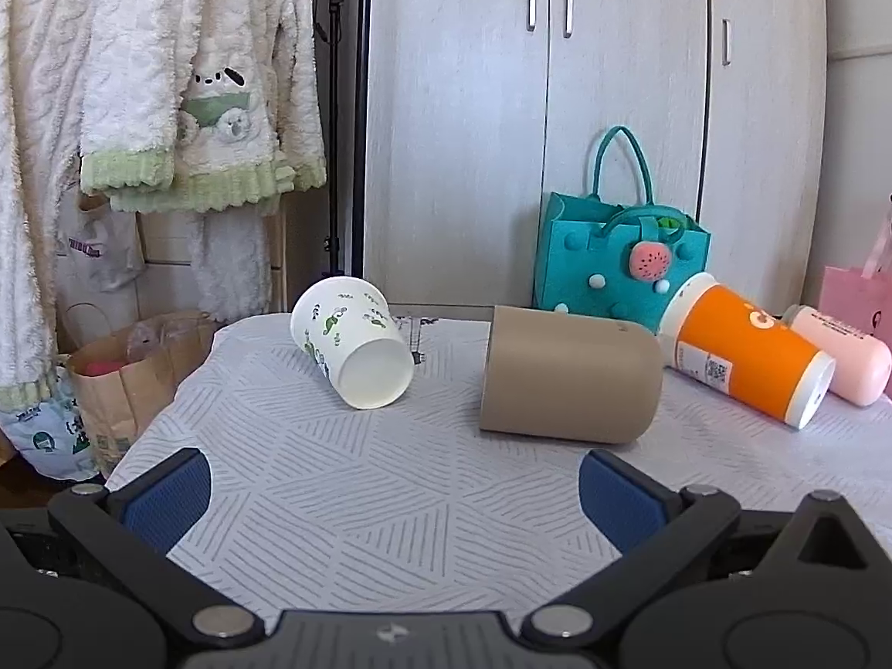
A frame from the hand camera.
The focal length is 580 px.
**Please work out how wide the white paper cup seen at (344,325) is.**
5.8 cm or so.

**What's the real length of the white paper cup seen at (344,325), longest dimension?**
It comes to about 9.7 cm.

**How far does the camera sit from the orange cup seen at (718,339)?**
Around 37.5 cm.

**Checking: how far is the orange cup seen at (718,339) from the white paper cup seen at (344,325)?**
Approximately 27.2 cm.

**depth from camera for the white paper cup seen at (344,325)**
About 36.2 cm.

